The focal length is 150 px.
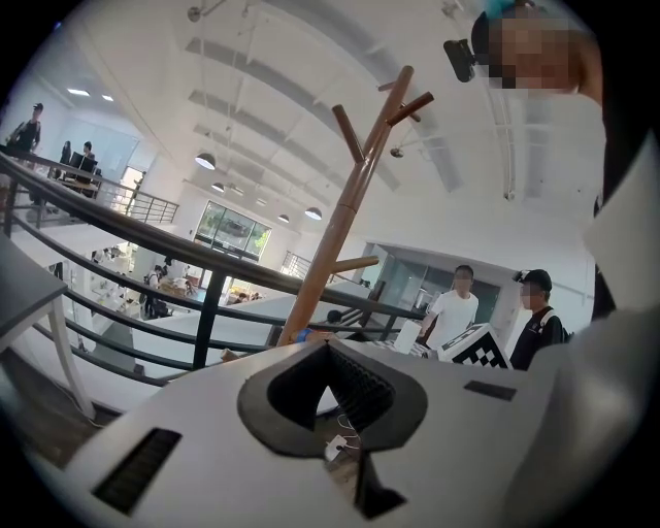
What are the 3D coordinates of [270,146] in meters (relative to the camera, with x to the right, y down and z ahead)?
(-1.544, -3.241, 3.530)

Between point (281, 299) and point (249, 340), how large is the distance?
85.1 cm

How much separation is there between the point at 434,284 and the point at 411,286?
76.4 cm

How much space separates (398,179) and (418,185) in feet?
1.620

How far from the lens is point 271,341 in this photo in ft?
7.402

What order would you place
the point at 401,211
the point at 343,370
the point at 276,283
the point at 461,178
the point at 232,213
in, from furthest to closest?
the point at 232,213 > the point at 401,211 > the point at 461,178 > the point at 276,283 > the point at 343,370

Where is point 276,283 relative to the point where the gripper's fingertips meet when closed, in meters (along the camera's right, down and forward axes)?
(-0.232, 0.028, 0.564)

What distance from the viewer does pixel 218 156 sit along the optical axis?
393.2cm

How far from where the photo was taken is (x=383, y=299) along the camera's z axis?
5.488 meters

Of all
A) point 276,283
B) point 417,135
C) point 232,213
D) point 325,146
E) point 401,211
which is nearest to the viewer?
point 276,283

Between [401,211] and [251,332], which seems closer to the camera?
[251,332]

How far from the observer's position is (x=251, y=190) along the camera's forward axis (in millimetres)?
5424

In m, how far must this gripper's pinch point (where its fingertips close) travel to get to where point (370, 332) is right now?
1.360

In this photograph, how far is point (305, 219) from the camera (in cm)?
633.9

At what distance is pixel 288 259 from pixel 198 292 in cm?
384.1

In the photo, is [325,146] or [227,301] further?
[227,301]

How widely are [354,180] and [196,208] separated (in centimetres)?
704.4

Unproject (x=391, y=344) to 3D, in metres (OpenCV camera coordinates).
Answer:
(0.547, 0.684, 1.184)

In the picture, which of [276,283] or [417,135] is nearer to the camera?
[276,283]

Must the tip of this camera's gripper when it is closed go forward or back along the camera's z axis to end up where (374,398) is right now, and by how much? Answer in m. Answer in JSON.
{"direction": "back", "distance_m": 0.050}

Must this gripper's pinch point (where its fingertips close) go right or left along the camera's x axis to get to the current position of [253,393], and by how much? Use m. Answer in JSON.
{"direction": "left", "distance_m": 0.038}

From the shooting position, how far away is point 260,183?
5099 mm

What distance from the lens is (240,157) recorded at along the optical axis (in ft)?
13.136

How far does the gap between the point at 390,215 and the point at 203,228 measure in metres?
6.625

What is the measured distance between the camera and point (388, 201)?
158.59 inches

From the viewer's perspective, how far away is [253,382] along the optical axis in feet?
0.183

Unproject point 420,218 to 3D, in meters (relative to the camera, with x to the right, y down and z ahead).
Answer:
(2.235, -1.124, 3.326)
